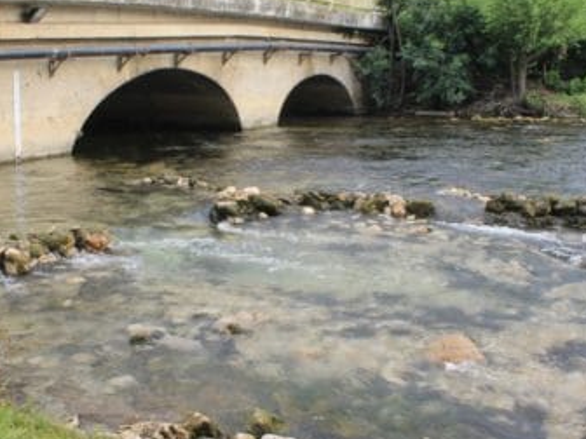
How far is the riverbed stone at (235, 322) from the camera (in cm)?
746.5
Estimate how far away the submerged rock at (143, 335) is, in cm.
721.9
